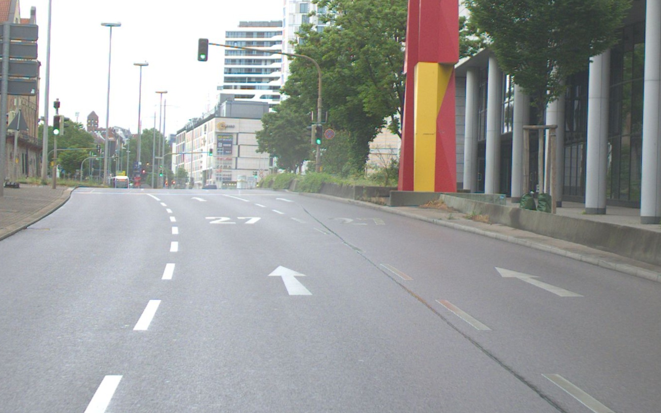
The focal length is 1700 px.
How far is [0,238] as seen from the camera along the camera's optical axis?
28.6 m

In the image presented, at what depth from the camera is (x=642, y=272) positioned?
73.5 ft

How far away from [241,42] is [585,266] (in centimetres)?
4902

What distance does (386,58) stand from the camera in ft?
257

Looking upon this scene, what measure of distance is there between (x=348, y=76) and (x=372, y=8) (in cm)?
1427

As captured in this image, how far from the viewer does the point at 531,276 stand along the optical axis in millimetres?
21888

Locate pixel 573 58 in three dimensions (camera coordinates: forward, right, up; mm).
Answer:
(37088, 5296, 3211)

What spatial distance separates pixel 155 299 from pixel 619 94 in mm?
38243

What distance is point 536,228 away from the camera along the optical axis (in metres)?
34.0

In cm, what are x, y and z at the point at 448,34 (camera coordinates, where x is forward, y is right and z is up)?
(5020, 348, 505)

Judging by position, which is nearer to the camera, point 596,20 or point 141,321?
point 141,321

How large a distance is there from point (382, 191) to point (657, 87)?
11821mm

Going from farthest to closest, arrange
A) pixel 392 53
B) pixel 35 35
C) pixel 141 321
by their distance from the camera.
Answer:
1. pixel 392 53
2. pixel 35 35
3. pixel 141 321

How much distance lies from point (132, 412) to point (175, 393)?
0.79m

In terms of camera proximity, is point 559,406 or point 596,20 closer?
point 559,406

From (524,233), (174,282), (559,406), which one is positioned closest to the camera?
(559,406)

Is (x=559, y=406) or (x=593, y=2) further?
(x=593, y=2)

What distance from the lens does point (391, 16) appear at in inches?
2569

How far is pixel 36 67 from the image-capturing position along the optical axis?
168 feet

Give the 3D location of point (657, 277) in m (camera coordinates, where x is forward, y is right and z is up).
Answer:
(21.62, 4.15, -0.89)

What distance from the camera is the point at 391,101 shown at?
66751 mm

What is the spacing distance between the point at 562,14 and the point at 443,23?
1388cm

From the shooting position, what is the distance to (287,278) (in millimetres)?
21158
